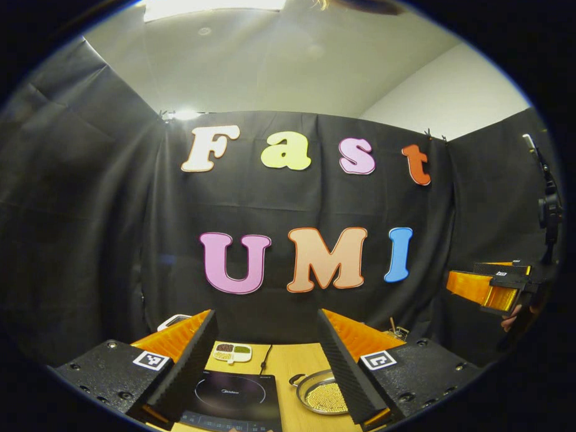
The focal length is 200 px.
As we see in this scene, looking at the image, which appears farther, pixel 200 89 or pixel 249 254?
pixel 200 89

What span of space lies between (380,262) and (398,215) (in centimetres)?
25.4

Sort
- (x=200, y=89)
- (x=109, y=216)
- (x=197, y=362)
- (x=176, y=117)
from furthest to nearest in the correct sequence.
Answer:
1. (x=200, y=89)
2. (x=176, y=117)
3. (x=109, y=216)
4. (x=197, y=362)

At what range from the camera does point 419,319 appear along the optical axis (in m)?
0.808

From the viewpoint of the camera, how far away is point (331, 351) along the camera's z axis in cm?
9.7

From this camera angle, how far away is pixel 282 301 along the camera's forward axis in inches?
29.70

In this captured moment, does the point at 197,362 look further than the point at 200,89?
No

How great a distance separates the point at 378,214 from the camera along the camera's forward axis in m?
0.822

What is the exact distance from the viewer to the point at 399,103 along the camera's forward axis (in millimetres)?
1664

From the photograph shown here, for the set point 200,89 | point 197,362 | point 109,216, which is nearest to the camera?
point 197,362

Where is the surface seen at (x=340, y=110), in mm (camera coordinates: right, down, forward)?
(766, -1657, 2354)

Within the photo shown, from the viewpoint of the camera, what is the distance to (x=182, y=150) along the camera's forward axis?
85.7 centimetres

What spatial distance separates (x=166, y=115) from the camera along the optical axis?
3.000 feet

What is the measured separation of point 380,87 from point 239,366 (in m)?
3.097

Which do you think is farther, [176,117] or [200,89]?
[200,89]

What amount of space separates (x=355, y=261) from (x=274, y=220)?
39.1 cm

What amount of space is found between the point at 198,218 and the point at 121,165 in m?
0.460

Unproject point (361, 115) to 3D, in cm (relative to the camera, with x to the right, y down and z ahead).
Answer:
(110.7, -164.8, 242.2)

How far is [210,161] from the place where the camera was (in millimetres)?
848

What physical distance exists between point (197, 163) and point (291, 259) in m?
0.654

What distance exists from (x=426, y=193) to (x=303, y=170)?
666 millimetres

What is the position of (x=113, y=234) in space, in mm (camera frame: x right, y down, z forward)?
(-703, 79, 579)

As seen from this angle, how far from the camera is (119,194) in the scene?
61.2 centimetres
